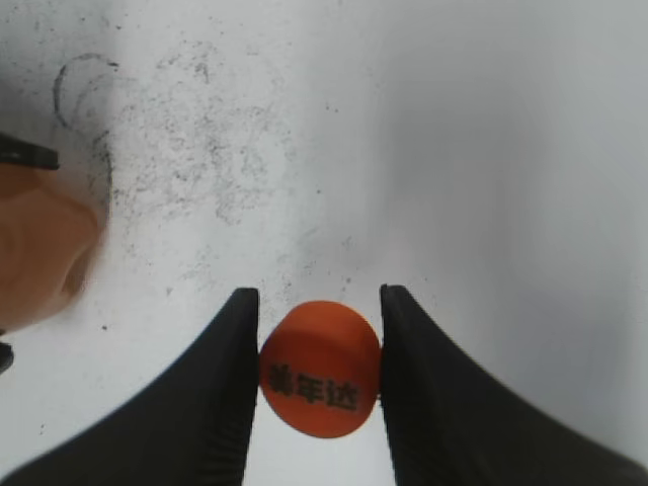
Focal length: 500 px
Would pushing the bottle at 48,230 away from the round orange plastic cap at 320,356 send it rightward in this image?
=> no
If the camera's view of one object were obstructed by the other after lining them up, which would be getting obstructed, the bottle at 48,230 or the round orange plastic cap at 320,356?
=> the bottle
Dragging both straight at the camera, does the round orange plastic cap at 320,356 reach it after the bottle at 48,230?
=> no
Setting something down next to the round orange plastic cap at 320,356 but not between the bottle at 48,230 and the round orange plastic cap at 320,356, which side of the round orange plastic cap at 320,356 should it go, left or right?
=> right
